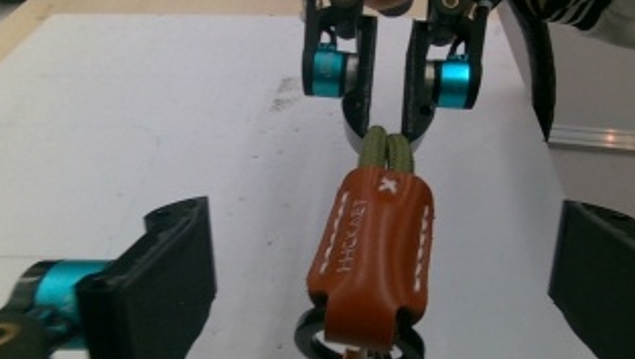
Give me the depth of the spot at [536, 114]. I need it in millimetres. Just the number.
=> 367
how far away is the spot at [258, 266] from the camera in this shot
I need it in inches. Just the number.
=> 10.6
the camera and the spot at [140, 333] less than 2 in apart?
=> No
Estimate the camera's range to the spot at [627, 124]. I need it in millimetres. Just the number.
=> 1041
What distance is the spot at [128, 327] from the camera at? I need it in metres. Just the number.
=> 0.066
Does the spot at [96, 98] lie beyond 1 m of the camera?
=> No
